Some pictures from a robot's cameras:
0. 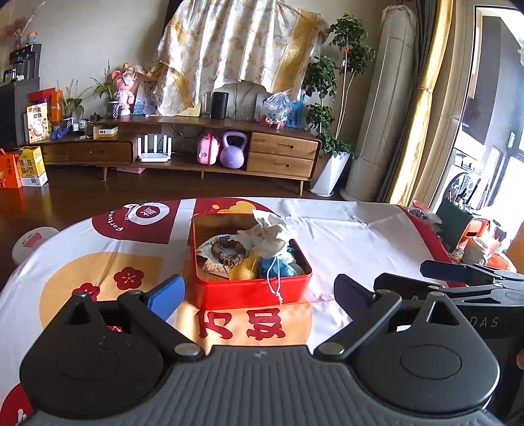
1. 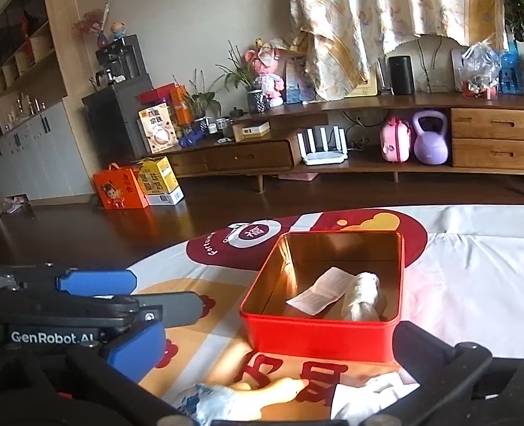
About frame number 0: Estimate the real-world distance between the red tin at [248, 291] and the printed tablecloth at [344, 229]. 0.4 meters
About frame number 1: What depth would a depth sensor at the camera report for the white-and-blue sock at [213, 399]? 0.3 meters
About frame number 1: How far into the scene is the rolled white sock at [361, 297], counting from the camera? 0.4 meters
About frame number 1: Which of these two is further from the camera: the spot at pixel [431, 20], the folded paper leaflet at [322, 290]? The spot at pixel [431, 20]
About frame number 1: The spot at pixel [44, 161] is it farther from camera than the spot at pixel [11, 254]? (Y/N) Y
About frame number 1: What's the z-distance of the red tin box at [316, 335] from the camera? 0.4 meters
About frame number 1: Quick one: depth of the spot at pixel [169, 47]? 2.3 meters
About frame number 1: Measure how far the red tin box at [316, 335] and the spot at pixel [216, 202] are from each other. 1.9 meters
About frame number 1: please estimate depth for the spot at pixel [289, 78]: 2.0 meters
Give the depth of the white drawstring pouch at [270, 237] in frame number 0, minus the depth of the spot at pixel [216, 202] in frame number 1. -1.8 meters
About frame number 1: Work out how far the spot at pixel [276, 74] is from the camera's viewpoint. 2.0 meters
